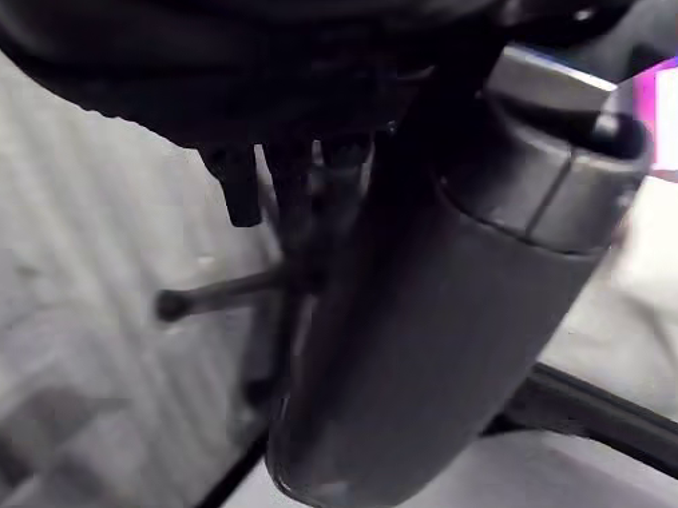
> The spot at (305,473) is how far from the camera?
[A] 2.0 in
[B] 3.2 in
B
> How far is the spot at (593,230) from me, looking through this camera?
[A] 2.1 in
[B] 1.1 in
A
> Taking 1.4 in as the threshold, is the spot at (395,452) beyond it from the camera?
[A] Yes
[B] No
A
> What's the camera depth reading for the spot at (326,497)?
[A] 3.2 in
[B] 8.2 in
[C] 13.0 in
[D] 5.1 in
A
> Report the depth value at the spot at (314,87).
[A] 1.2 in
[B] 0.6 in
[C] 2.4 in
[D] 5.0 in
C
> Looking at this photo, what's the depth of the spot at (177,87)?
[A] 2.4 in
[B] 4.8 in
A
